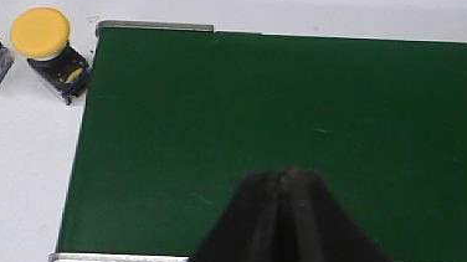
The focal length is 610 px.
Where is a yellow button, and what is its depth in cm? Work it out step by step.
Position in the image: (41, 29)
Edges: (11, 33), (68, 33)
Span in the image = 68 - 11 = 57 px
Physical span ≈ 3.6 cm
Depth = focal length · physical span / span in the image = 610 · 3.6 / 57 = 38.5 cm
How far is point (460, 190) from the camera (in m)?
0.364
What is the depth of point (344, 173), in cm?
36.7
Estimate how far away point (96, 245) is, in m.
0.343
